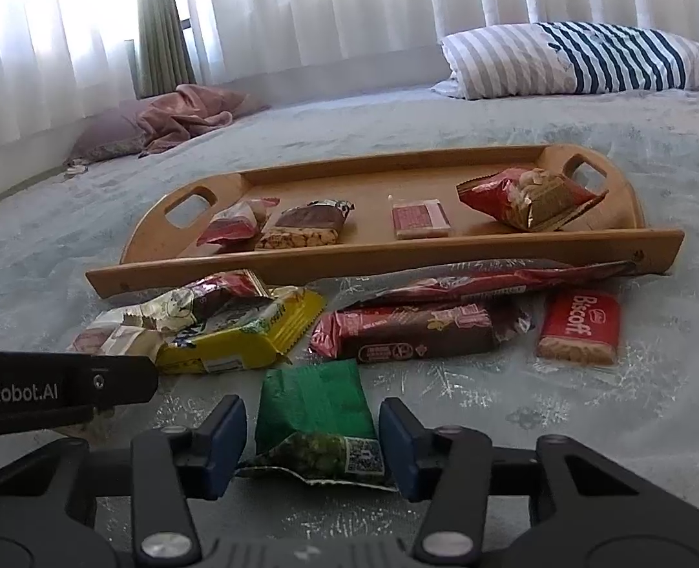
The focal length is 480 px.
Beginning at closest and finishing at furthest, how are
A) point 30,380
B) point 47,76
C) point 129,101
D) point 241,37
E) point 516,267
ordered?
point 30,380, point 516,267, point 47,76, point 129,101, point 241,37

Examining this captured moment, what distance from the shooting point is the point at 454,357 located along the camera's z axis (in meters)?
0.198

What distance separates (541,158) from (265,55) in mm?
1568

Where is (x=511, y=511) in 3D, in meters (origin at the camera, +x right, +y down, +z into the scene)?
(0.044, 0.060, 0.113)

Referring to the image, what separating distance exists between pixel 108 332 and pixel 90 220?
0.382 metres

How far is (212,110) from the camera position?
1463 mm

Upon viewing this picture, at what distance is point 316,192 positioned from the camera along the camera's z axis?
1.475 feet

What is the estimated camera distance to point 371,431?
137 mm

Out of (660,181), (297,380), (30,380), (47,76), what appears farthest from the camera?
(47,76)

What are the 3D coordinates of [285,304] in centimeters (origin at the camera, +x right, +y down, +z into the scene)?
(-3.1, 1.0, 22.9)

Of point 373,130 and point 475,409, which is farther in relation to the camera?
point 373,130

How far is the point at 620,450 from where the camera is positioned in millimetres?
135

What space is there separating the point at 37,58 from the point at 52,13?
18.0cm

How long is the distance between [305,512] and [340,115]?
1.098 meters

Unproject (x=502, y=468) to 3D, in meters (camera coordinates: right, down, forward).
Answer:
(0.030, 0.036, 0.086)

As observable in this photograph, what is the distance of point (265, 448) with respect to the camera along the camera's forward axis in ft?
0.453

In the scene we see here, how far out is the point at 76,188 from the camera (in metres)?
0.854

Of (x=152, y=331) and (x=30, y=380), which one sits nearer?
(x=30, y=380)

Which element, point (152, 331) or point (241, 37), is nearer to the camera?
point (152, 331)

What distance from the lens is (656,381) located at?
0.159m

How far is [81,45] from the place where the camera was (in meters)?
1.256

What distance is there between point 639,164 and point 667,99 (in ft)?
2.727

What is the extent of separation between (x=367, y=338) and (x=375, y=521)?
0.275 feet
